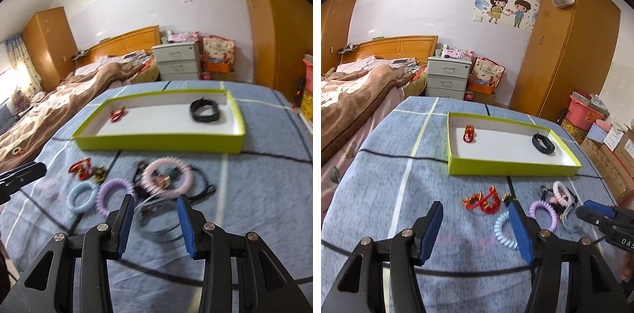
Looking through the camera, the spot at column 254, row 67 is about 112 centimetres away.
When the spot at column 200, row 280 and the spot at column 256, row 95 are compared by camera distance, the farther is the spot at column 256, row 95.
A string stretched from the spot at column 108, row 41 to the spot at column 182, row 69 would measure 121 centimetres.
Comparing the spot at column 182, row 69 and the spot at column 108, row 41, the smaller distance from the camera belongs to the spot at column 182, row 69.
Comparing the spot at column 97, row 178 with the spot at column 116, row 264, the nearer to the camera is the spot at column 116, row 264.
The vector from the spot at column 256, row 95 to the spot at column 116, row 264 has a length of 41 centimetres.
